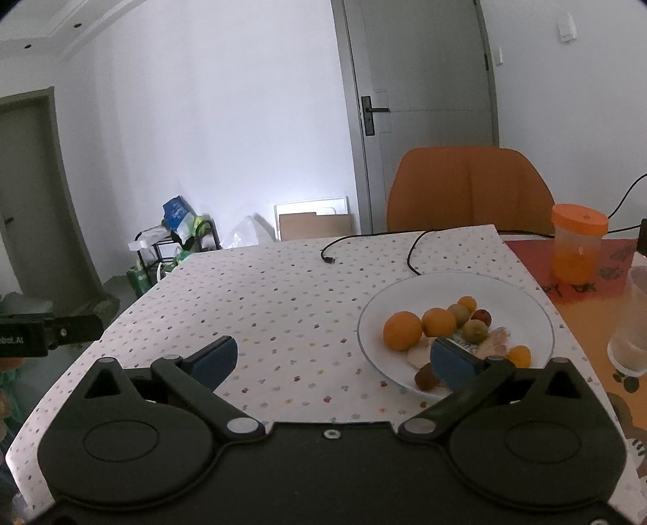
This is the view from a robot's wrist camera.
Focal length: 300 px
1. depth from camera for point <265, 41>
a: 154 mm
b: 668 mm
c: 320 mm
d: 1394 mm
d
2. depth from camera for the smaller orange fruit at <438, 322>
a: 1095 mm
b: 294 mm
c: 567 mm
b
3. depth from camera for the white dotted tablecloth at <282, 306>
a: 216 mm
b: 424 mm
b
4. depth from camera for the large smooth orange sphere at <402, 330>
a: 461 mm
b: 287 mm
b
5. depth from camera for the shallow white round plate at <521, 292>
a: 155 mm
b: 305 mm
b
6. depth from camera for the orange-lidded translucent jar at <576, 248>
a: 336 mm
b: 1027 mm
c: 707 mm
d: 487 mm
a
